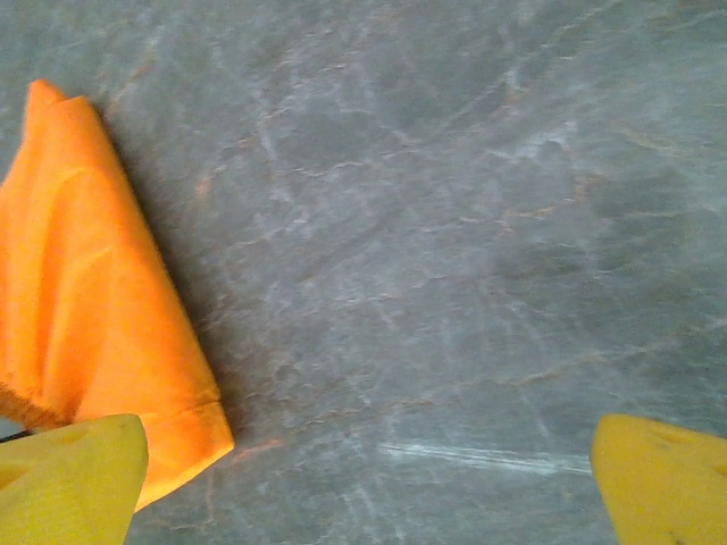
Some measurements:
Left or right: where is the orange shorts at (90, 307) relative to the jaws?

Hmm, left.

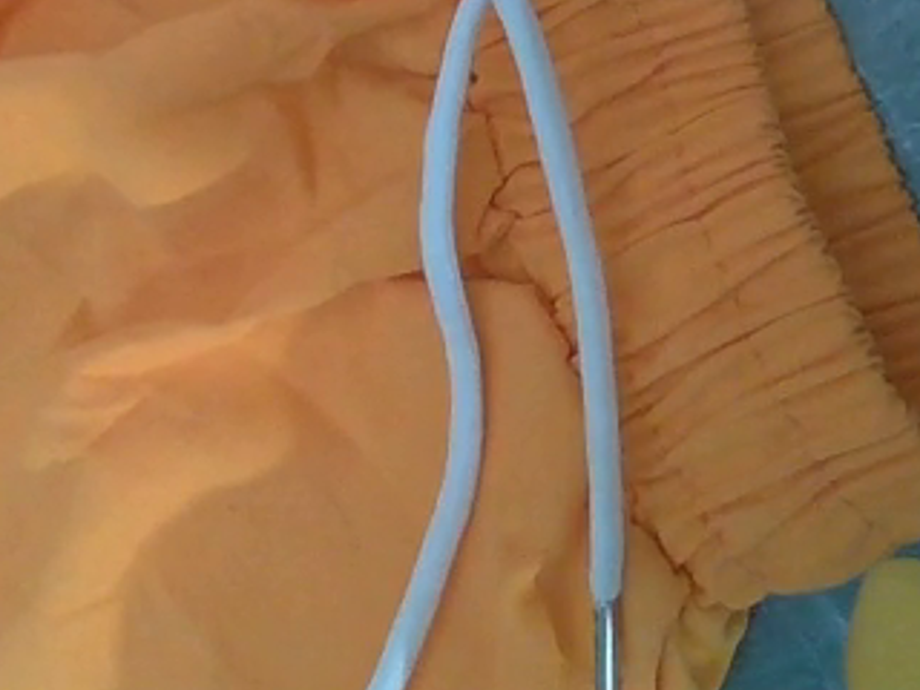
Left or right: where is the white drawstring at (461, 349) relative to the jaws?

Hmm, right.

